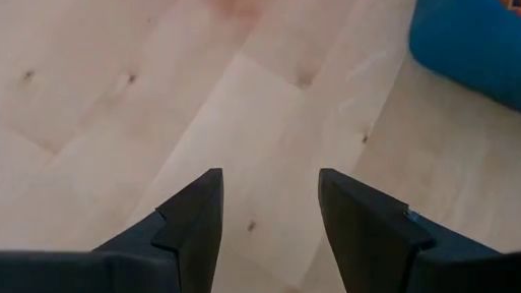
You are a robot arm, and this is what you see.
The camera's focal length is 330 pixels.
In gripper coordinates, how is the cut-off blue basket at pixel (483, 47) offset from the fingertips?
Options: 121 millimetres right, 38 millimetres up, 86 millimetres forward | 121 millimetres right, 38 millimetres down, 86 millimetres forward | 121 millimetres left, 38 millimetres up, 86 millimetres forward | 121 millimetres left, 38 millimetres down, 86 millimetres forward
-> 121 millimetres right, 38 millimetres up, 86 millimetres forward
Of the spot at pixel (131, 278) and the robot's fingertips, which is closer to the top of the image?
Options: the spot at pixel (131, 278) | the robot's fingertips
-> the robot's fingertips
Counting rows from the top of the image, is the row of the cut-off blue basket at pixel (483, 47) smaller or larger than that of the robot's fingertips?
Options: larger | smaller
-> smaller
